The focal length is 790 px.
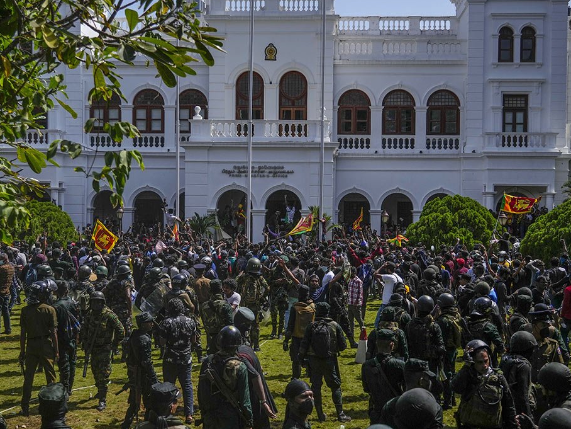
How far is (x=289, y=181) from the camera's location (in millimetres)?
32461

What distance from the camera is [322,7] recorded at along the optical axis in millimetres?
31949

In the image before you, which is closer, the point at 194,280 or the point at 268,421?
the point at 268,421

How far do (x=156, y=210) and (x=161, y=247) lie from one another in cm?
1420

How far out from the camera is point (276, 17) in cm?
3382

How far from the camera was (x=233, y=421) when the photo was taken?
23.7ft

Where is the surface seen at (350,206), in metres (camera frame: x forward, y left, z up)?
(34.84, -2.88, 0.33)

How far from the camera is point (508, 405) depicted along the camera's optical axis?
655 centimetres

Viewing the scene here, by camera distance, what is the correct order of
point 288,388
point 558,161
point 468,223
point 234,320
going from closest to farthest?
point 288,388
point 234,320
point 468,223
point 558,161

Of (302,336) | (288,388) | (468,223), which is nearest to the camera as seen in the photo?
(288,388)

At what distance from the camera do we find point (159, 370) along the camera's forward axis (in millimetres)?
13012

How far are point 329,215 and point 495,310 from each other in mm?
22440

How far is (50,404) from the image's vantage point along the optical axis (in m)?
5.03

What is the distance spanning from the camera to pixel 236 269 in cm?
1913

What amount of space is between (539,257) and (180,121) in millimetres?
19902

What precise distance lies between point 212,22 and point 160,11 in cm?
3055

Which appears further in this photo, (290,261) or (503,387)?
(290,261)

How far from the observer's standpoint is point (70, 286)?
15.1 metres

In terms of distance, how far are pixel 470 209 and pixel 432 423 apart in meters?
19.9

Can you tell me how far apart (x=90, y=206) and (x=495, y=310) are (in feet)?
91.1

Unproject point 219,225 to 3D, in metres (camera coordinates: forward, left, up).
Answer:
(31.81, 2.65, -0.43)

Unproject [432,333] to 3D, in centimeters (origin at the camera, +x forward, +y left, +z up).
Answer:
(966, -181, -146)
